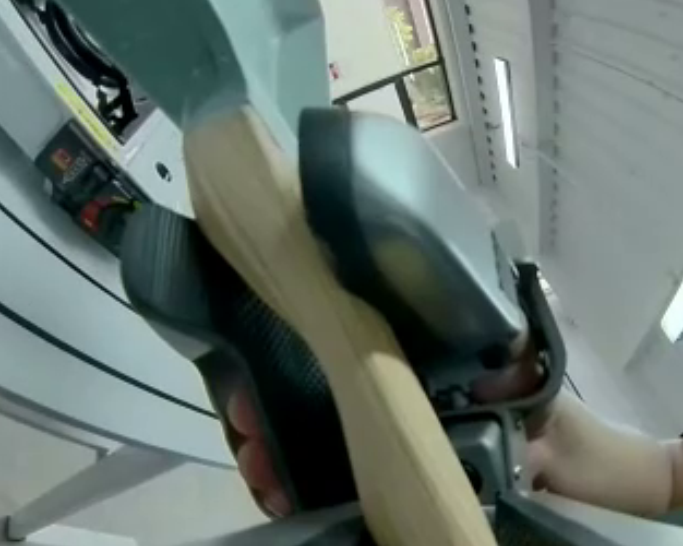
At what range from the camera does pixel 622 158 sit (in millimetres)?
1898

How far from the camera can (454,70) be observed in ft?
13.161

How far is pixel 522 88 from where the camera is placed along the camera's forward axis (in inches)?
111.52

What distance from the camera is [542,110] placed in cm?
262.6

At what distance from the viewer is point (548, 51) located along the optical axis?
7.346 ft

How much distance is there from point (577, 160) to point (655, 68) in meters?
1.322

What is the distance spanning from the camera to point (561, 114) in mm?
2516

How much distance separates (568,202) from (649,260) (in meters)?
1.242

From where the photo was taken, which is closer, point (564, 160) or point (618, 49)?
point (618, 49)

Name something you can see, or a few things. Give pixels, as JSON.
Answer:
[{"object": "handle", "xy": [385, 418]}, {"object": "stove", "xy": [44, 112]}]

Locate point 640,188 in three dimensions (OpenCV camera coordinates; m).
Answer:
(2.112, -0.750, 1.799)

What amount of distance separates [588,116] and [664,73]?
0.930 metres

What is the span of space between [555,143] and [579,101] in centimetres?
66.8

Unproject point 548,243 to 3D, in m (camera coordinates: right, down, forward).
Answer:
(2.558, -0.469, 3.645)

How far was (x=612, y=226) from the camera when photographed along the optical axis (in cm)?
230.2

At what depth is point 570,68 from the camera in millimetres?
2139
